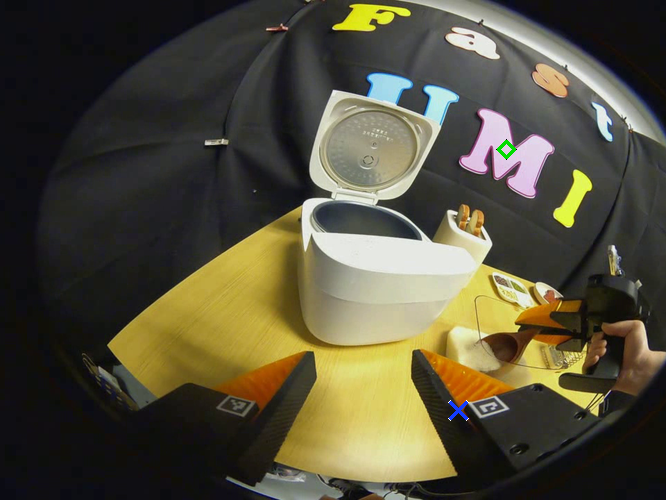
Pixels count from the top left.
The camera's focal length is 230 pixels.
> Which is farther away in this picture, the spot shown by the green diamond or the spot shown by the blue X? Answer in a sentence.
Comparing the spot shown by the blue X and the spot shown by the green diamond, the more distant object is the spot shown by the green diamond.
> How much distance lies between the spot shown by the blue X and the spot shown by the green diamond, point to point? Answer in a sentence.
The direct distance between the spot shown by the blue X and the spot shown by the green diamond works out to 88.3 cm.
